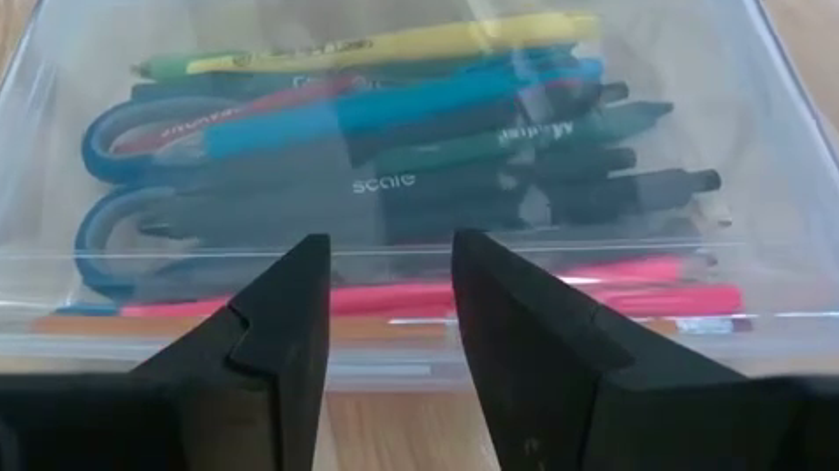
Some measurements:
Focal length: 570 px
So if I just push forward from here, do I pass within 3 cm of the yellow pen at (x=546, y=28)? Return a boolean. false
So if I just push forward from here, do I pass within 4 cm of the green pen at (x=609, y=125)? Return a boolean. false
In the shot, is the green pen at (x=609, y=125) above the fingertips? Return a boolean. true
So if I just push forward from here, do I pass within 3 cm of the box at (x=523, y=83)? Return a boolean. false
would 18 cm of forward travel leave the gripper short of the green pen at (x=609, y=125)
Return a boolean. false
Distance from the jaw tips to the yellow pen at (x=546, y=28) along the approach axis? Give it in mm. 109 mm
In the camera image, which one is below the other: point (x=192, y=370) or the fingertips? point (x=192, y=370)
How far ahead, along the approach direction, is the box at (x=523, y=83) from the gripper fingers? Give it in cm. 9.1 cm
